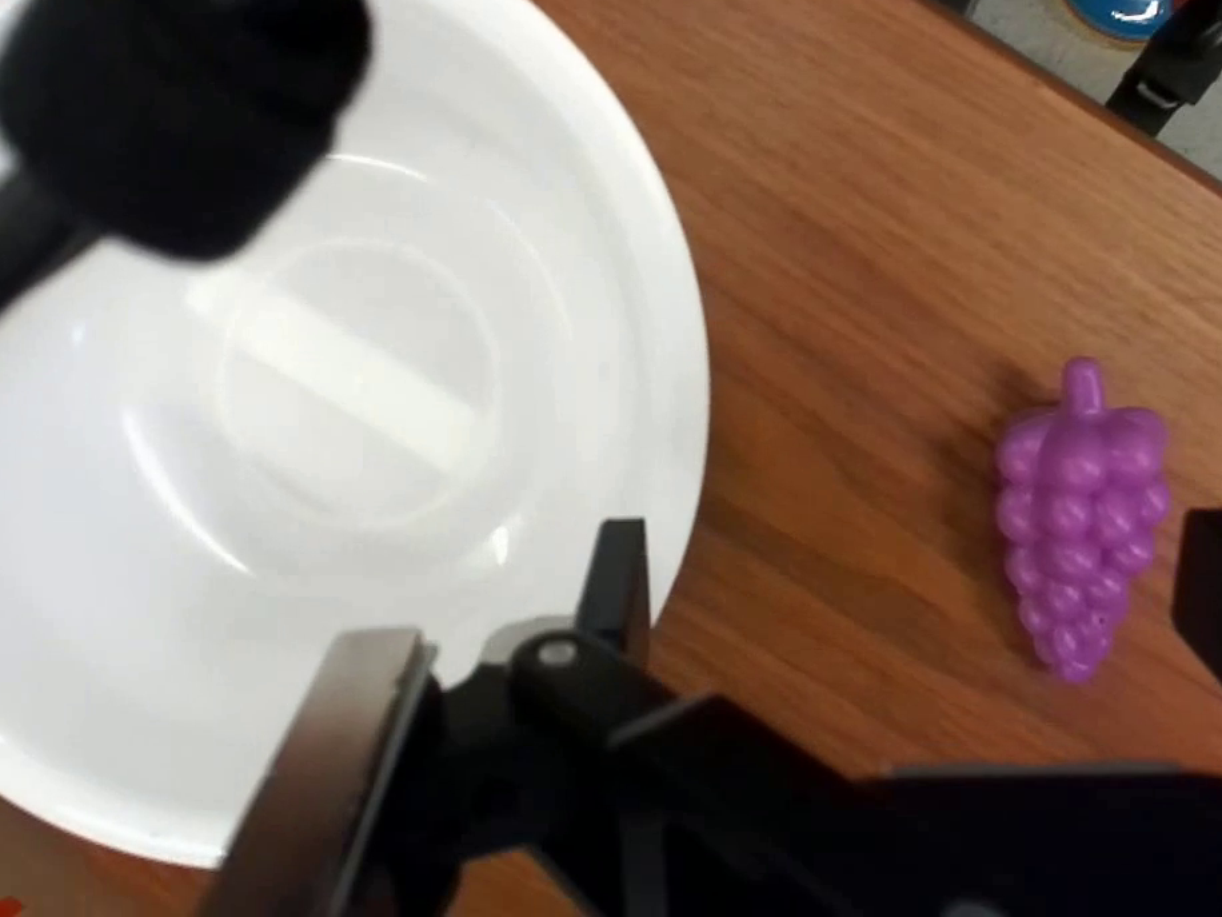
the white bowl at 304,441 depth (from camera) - 28.4 cm
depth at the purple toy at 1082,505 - 23.9 cm
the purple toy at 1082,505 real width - 3.9 cm
